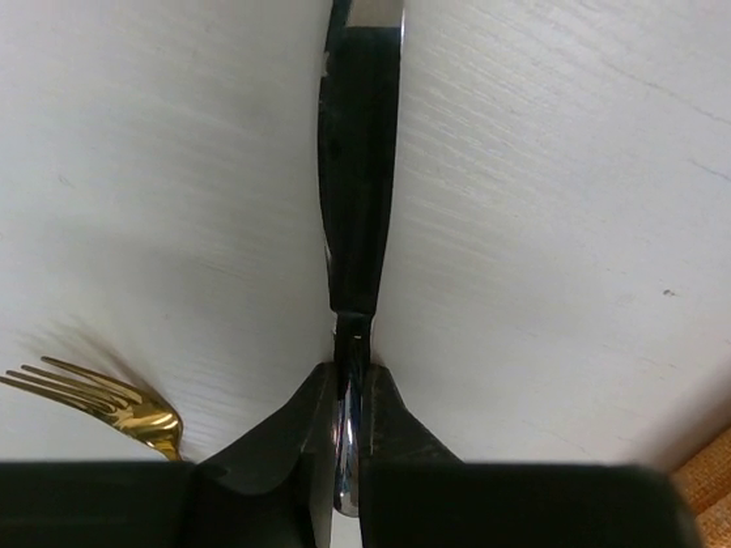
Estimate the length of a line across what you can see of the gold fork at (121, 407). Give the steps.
True size: about 4.9 cm
Edges: (27, 365), (181, 434)
Size in the image = sqrt((181 - 27)^2 + (434 - 365)^2) = 169 px
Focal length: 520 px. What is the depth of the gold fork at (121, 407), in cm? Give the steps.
Distance from the camera = focal length * true size / size in the image = 520 * 4.9 / 169 = 15.1 cm
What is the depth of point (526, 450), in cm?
17.1
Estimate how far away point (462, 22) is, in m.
0.09
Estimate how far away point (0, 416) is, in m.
0.17
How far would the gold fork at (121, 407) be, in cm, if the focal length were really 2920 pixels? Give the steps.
Distance from the camera = focal length * true size / size in the image = 2920 * 4.9 / 169 = 84.7 cm
